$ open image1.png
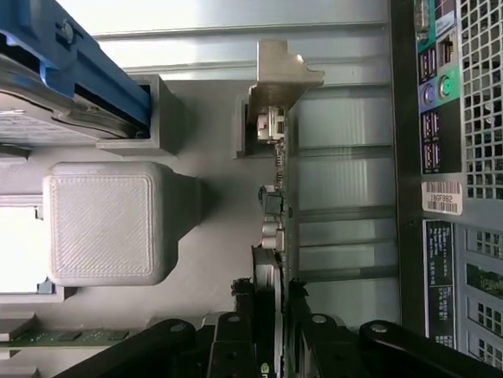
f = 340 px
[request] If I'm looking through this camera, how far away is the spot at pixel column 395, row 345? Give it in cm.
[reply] 9.2 centimetres
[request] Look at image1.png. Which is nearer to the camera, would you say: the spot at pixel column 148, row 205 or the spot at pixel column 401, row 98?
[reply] the spot at pixel column 148, row 205
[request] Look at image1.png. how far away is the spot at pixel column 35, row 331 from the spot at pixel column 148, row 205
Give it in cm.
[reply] 19.3 centimetres
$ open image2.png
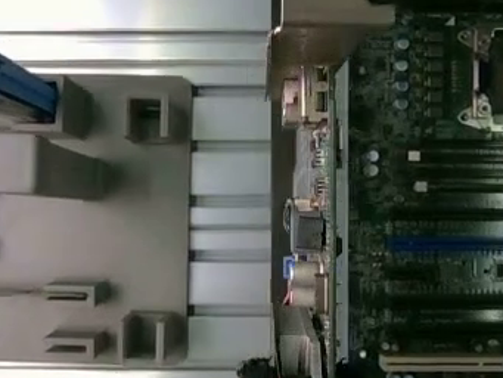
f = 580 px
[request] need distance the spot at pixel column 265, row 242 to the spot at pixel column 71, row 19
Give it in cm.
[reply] 21.5 centimetres
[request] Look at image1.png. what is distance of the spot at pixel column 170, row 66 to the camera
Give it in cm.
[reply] 22.0 centimetres
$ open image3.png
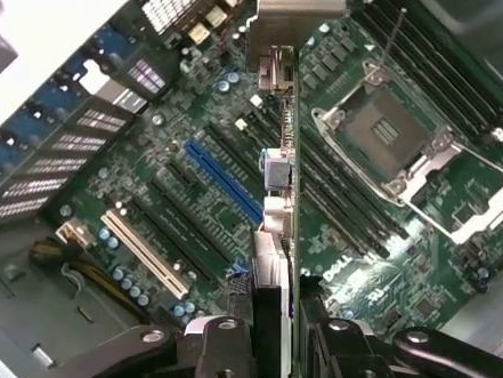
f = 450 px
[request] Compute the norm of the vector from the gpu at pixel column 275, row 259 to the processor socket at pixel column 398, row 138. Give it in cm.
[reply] 23.5 centimetres
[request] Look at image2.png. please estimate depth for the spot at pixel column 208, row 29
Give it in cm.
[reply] 42.6 centimetres
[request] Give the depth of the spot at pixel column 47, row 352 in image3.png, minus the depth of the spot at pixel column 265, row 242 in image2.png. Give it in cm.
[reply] -17.9 centimetres
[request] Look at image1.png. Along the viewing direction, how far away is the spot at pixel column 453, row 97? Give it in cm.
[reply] 17.4 centimetres
